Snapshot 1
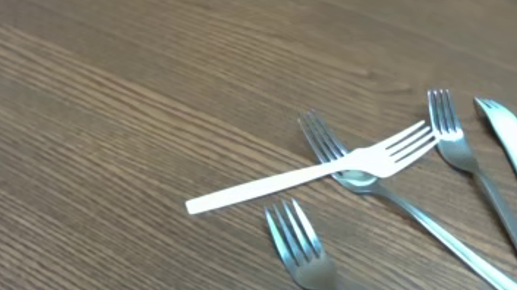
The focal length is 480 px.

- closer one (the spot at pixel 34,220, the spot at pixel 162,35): The spot at pixel 34,220.
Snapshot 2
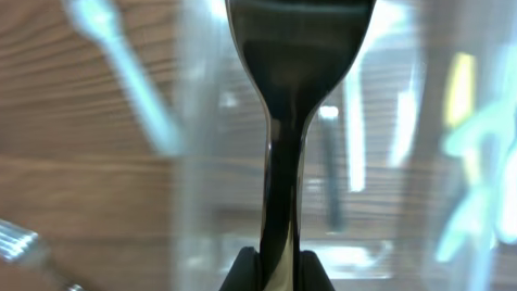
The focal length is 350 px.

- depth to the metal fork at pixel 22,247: 318mm.
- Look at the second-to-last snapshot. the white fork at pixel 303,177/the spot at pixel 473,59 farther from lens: The spot at pixel 473,59.
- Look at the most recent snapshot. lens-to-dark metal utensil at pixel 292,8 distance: 96mm.
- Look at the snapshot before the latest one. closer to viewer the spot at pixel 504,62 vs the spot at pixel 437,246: The spot at pixel 437,246.
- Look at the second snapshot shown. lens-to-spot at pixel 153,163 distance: 303mm.
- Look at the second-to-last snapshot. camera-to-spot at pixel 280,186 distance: 292mm.
